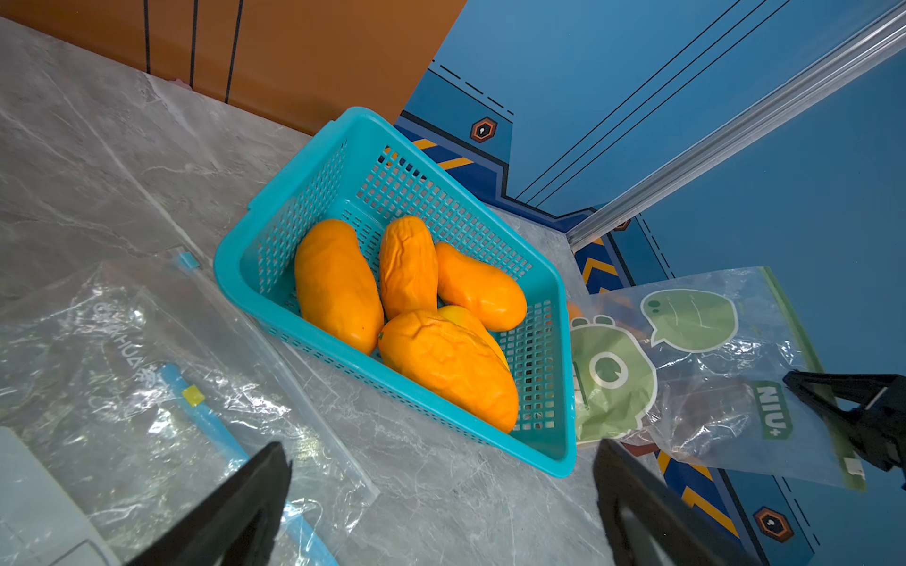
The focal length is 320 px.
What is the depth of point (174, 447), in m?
0.224
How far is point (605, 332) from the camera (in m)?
0.443
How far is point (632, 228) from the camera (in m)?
0.769
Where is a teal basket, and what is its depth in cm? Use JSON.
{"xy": [360, 178], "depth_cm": 39.5}
